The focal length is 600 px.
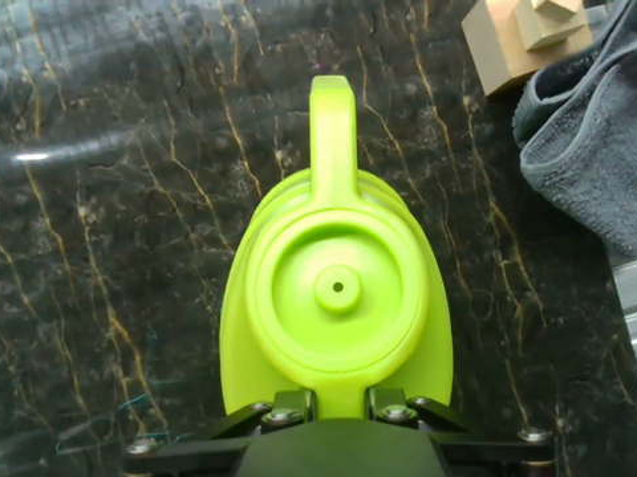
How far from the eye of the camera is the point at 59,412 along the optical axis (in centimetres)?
45.0

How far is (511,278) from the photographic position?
45.0 centimetres

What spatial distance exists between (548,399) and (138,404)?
0.307m

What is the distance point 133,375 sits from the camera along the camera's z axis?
450mm

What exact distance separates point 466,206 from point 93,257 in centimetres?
27.8

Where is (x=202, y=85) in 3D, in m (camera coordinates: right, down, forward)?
(-0.085, -0.112, 0.445)

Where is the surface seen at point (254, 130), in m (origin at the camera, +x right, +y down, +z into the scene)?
(-0.047, -0.080, 0.446)

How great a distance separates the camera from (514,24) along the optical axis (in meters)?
0.386

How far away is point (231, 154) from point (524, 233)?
0.229 meters

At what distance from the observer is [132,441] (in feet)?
1.479

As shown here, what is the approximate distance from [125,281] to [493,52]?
1.011 feet

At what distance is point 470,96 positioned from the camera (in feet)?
1.465

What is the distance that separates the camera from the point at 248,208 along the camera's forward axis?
1.466ft

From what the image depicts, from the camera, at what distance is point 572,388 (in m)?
0.453

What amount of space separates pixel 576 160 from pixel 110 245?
32.8 centimetres

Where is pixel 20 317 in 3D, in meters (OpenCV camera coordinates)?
(-0.215, 0.057, 0.448)

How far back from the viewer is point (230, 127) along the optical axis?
445 mm

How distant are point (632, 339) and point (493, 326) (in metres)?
0.110
